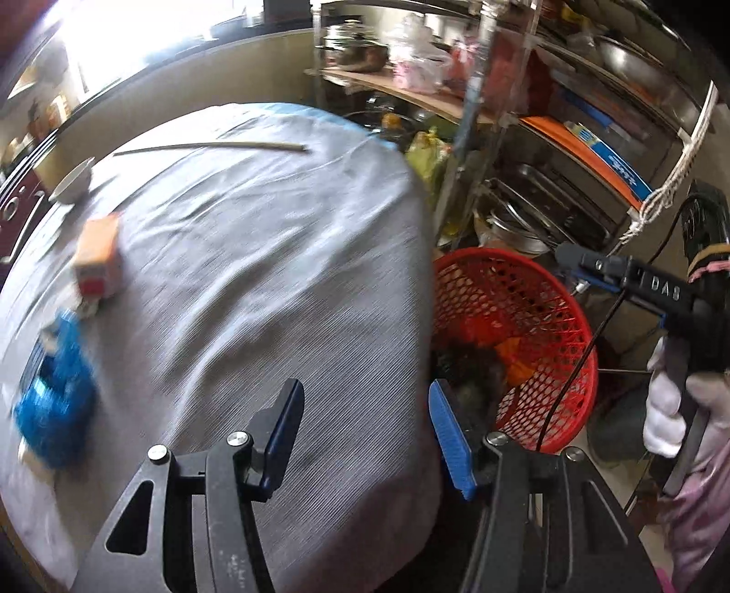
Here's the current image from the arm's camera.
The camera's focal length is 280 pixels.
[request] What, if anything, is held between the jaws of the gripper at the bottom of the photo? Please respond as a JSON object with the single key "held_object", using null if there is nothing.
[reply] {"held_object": null}
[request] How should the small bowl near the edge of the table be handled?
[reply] Grip the rim gently and keep it level.
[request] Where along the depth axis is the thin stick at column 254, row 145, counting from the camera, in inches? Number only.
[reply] 12.5
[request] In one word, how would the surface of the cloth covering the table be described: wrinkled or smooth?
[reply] Wrinkled
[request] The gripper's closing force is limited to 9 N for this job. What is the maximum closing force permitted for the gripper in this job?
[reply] 9 N
